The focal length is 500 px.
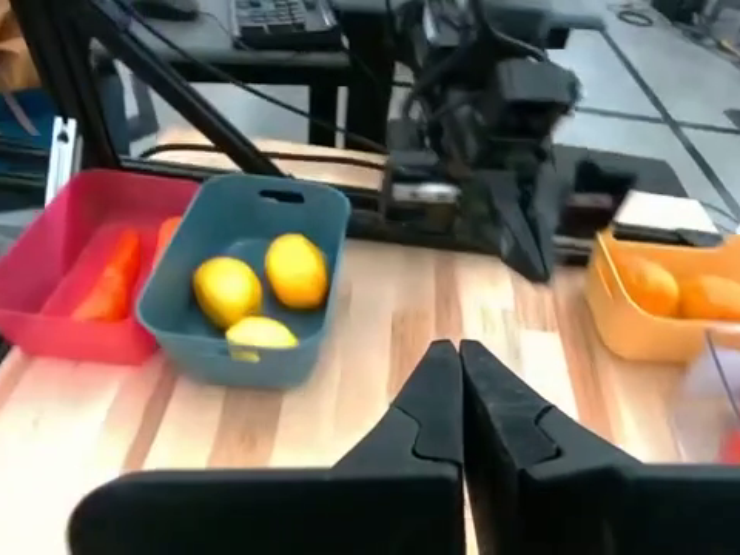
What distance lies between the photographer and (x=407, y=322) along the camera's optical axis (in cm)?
50.3

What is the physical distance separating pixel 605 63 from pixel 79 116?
153.50 inches

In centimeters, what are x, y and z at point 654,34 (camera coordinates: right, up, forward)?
(246.6, 210.7, 412.2)

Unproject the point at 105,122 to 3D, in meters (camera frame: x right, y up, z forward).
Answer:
(-0.259, 0.152, 0.508)

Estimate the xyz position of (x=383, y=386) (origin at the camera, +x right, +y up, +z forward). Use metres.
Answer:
(0.013, -0.098, 0.448)

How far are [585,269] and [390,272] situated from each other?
238 millimetres

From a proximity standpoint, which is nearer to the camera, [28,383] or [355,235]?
[28,383]

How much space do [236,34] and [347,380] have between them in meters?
0.560

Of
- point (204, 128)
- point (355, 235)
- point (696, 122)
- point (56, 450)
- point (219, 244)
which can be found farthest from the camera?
point (696, 122)

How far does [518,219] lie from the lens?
32.3 centimetres

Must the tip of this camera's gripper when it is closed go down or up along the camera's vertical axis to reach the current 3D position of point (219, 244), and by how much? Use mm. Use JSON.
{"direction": "up", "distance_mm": 54}

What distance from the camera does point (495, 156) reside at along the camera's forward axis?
34.2cm

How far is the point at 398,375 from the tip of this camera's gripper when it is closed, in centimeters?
35.7

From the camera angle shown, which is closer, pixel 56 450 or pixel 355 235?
pixel 56 450

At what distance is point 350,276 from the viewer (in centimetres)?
54.1

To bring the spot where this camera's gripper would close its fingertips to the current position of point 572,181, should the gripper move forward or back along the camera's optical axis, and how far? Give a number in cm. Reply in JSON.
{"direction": "forward", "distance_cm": 23.3}

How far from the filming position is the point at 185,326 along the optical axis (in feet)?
1.509

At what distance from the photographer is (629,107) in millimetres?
3043

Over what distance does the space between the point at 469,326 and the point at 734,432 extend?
241mm

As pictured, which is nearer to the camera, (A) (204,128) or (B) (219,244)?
(A) (204,128)

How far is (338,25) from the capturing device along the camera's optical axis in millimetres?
769

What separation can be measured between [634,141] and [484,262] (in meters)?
2.675

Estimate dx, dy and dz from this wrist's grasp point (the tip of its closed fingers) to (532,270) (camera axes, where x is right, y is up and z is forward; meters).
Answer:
(0.085, 0.024, 0.202)

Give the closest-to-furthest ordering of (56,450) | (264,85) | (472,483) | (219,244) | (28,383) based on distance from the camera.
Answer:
(472,483) → (56,450) → (28,383) → (219,244) → (264,85)

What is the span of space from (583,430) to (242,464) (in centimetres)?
36.8

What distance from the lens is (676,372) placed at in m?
0.486

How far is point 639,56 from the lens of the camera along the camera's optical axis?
12.114ft
